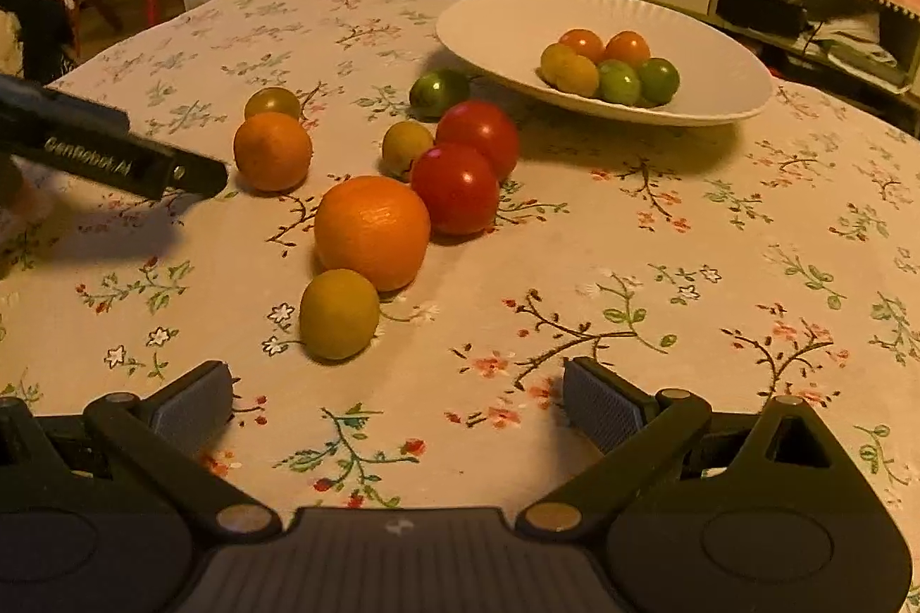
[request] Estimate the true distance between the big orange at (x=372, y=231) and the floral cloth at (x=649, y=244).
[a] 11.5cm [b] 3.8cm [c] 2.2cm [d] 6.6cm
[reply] [a] 11.5cm
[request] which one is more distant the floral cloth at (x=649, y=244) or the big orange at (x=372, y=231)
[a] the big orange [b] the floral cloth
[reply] [b] the floral cloth
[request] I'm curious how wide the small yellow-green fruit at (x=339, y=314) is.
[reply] 2.6cm.
